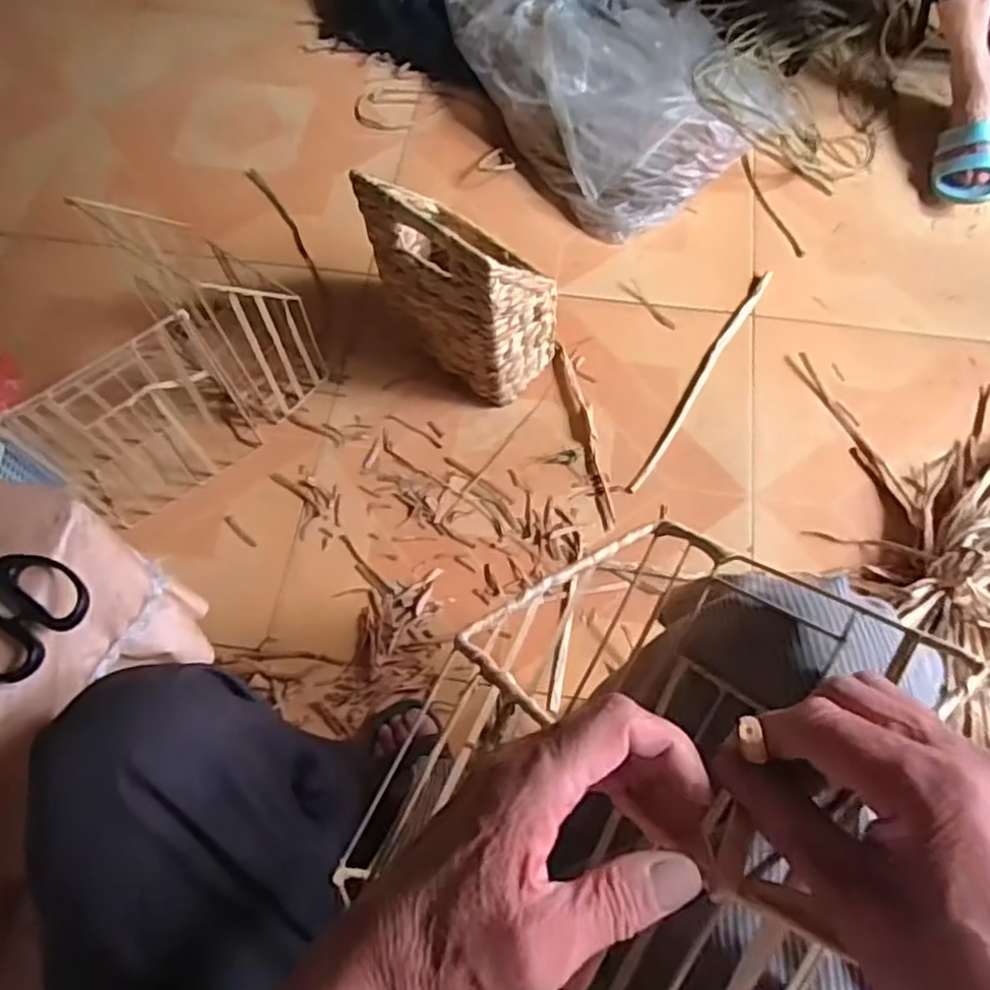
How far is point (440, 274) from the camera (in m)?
0.841
